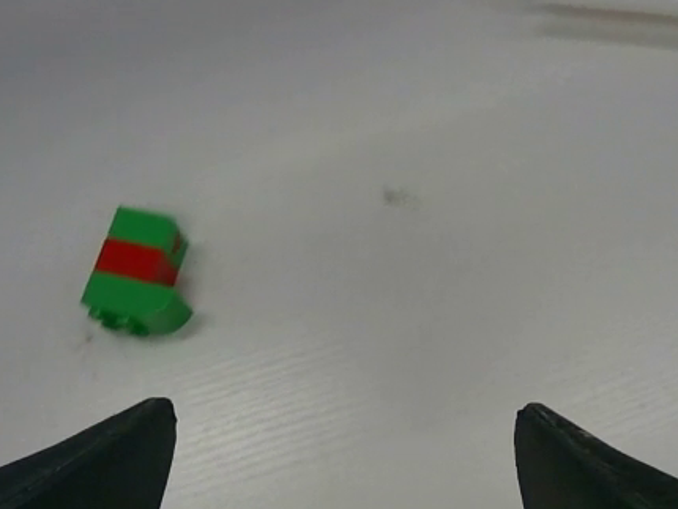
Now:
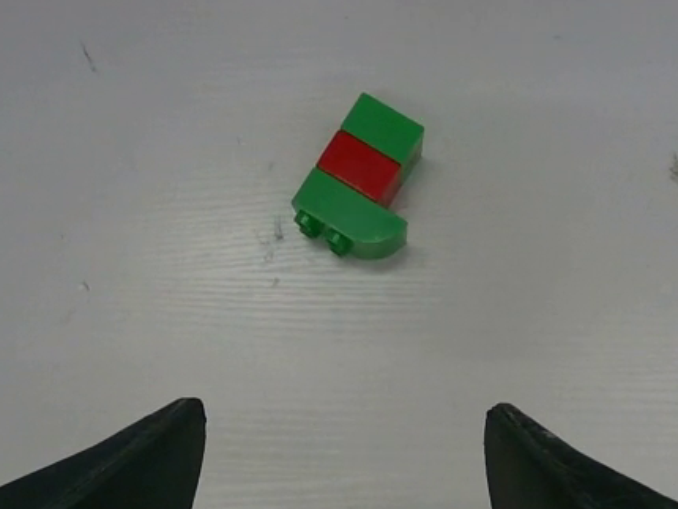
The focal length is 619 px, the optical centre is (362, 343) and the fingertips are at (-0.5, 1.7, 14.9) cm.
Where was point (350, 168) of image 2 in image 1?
[122, 263]
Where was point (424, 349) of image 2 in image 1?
[232, 392]
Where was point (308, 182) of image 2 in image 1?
[90, 282]
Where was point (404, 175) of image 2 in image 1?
[175, 260]
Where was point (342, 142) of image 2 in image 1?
[111, 246]
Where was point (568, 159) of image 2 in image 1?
[305, 212]
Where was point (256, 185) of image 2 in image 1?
[51, 304]
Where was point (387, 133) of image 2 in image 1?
[145, 230]
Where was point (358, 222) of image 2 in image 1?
[141, 302]
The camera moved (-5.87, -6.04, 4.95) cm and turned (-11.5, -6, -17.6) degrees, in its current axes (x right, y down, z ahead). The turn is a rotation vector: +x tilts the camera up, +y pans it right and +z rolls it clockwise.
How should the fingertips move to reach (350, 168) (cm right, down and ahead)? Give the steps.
Same point in image 1: (122, 263)
Lens distortion: small
Corrected for the turn = (122, 263) rotated by (11.5, 6, 17.6) degrees = (237, 76)
Disparity in x = 237 - 350 = -113 px
Pixels from centre = 237 - 362 = -125 px
Depth = (focal length * move right - pixels from centre * move ahead) / disparity = (619 * (-5.87) - (-125) * 4.95) / (-113) = (-3633.53 - (-618.75)) / (-113) = -3014.78 / (-113) = 26.7 cm
Right of the camera = (x - centre x) * depth / focal length = (350 - 362) * 26.7 / 619 = -0.5 cm
Down from the camera = (y - centre y) * depth / focal length = (168 - 343) * 26.7 / 619 = -7.5 cm
Offset = (right, down, depth) - fingertips = (-0.5, -7.5, 26.7) - (-0.5, 1.7, 14.9) = (0.0, -9.2, 11.8) cm
Between the fingers? no
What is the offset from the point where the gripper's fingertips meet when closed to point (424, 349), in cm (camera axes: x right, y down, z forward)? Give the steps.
Same point in image 1: (232, 392)
Lens distortion: small
Corrected for the turn = (232, 392) rotated by (11.5, 6, 17.6) degrees = (307, 238)
Disparity in x = 307 - 424 = -117 px
Pixels from centre = 307 - 362 = -55 px
Depth = (focal length * move right - pixels from centre * move ahead) / disparity = (619 * (-5.87) - (-55) * 4.95) / (-117) = (-3633.53 - (-272.25)) / (-117) = -3361.28 / (-117) = 28.7 cm
Right of the camera = (x - centre x) * depth / focal length = (424 - 362) * 28.7 / 619 = 2.9 cm
Down from the camera = (y - centre y) * depth / focal length = (349 - 343) * 28.7 / 619 = 0.3 cm
Offset = (right, down, depth) - fingertips = (2.9, 0.3, 28.7) - (-0.5, 1.7, 14.9) = (3.4, -1.4, 13.8) cm
Between the fingers? no
